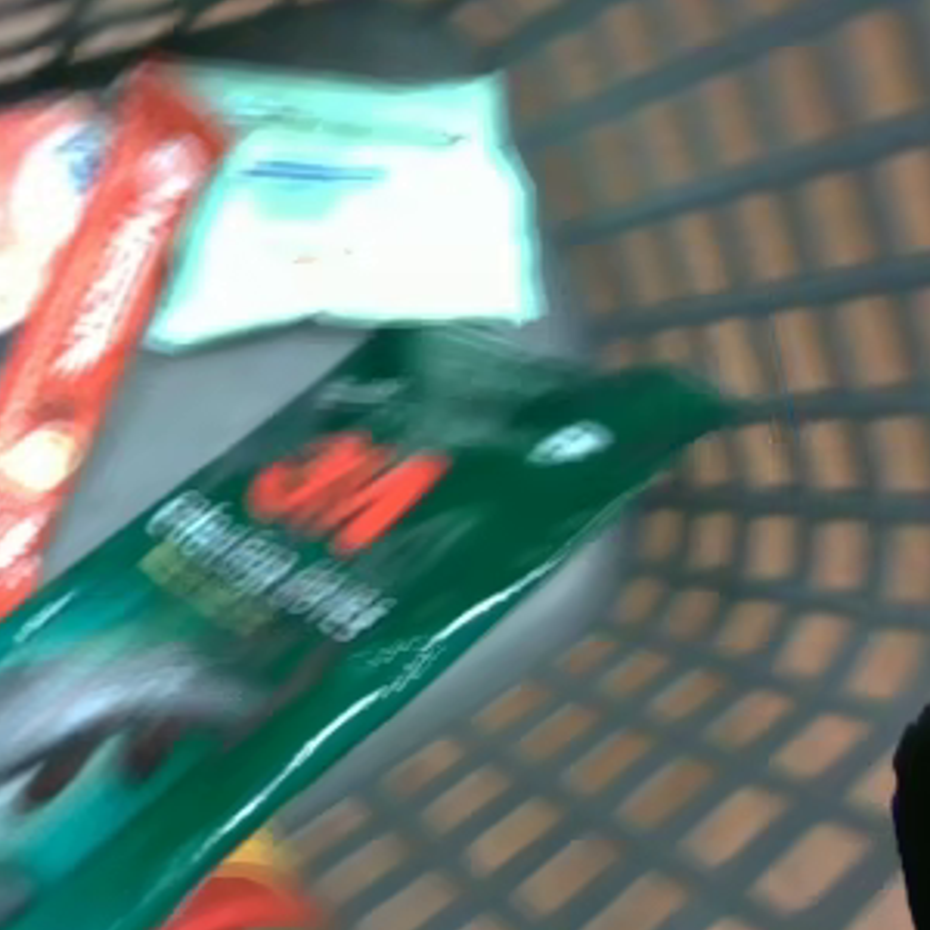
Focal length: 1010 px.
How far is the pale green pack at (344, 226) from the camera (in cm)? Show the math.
True size ≈ 7.3 cm
Endpoints: (344, 79), (344, 320)
Size in the image = 320 - 79 = 241 px
Depth = focal length · true size / size in the image = 1010 · 7.3 / 241 = 30.6 cm
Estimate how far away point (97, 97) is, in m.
0.269
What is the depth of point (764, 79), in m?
0.264
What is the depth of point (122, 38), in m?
0.272
